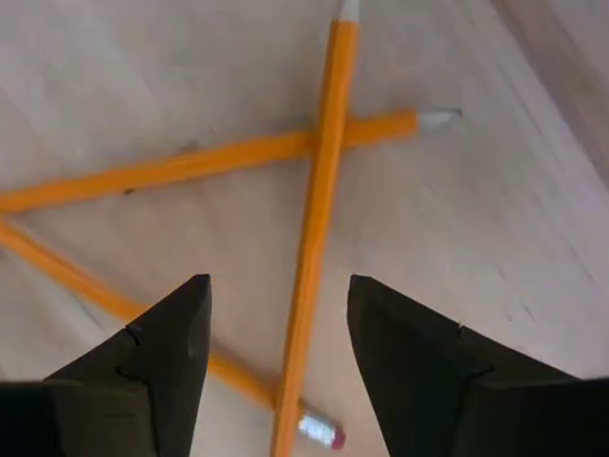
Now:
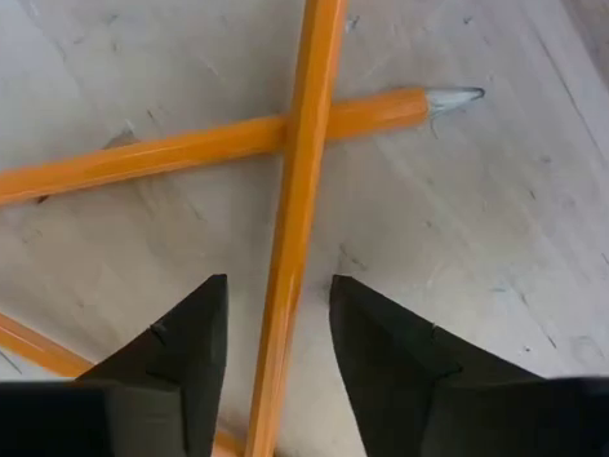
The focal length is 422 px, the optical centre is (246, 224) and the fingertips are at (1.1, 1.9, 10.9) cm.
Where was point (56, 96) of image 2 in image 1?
[141, 114]
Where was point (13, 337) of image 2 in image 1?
[99, 293]
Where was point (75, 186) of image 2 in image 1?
[153, 183]
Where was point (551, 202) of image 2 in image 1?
[520, 197]
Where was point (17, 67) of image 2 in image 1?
[114, 92]
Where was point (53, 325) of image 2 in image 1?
[129, 287]
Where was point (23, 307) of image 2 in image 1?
[108, 273]
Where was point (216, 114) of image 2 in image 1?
[259, 128]
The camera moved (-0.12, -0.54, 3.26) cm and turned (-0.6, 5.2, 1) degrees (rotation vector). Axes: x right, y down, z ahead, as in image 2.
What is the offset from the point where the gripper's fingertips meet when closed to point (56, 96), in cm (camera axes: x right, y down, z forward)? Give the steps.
In image 1: (141, 114)
Lens distortion: small
With the camera's turn undone = (141, 114) rotated by (0.6, -5.2, -1) degrees = (97, 108)
Parallax in x = 97 - 56 = 41 px
Pixels from centre = 97 - 246 = -149 px
Depth = (focal length * move right - pixels from centre * move ahead) / parallax = (422 * (-0.12) - (-149) * 3.26) / 41 = (-50.64 - (-485.74)) / 41 = 435.1 / 41 = 10.6 cm
Right of the camera = (x - centre x) * depth / focal length = (56 - 246) * 10.6 / 422 = -4.8 cm
Down from the camera = (y - centre y) * depth / focal length = (96 - 224) * 10.6 / 422 = -3.2 cm
From the fingertips = (right, down, depth) - fingertips = (-4.8, -3.2, 10.6) - (1.1, 1.9, 10.9) = (-5.9, -5.1, -0.3) cm
Between the fingers? no
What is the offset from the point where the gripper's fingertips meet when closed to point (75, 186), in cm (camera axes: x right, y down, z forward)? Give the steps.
In image 1: (153, 183)
Lens distortion: small
With the camera's turn undone = (153, 183) rotated by (0.6, -5.2, -1) degrees = (111, 179)
Parallax in x = 111 - 75 = 36 px
Pixels from centre = 111 - 246 = -135 px
Depth = (focal length * move right - pixels from centre * move ahead) / parallax = (422 * (-0.12) - (-135) * 3.26) / 36 = (-50.64 - (-440.1)) / 36 = 389.46 / 36 = 10.8 cm
Right of the camera = (x - centre x) * depth / focal length = (75 - 246) * 10.8 / 422 = -4.4 cm
Down from the camera = (y - centre y) * depth / focal length = (186 - 224) * 10.8 / 422 = -1.0 cm
From the fingertips = (right, down, depth) - fingertips = (-4.4, -1.0, 10.8) - (1.1, 1.9, 10.9) = (-5.5, -2.9, -0.1) cm
Between the fingers? no
